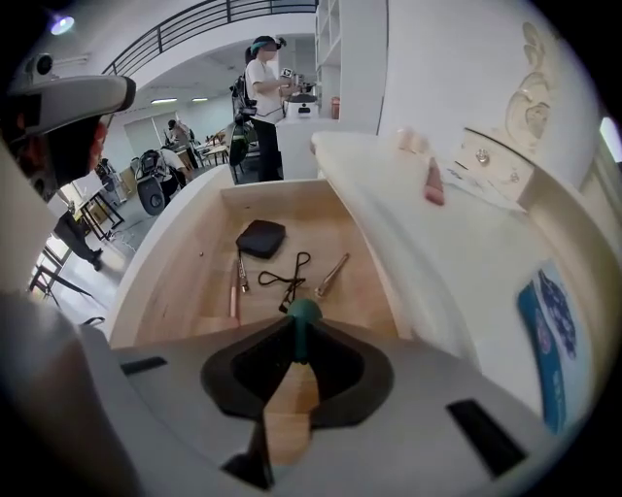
I need to know: is the wooden drawer @ (209, 281) over 9 cm from the camera?
=> yes
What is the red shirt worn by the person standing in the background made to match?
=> The shirt is white, not red.
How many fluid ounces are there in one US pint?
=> 16 US fluid ounces
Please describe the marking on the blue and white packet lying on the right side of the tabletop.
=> The packet bears a dark blue pattern on a pale background.
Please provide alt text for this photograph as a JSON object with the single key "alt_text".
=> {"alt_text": "Wrist-camera view of a gripper above an open wooden drawer holding several small items, with people working in a bright room behind."}
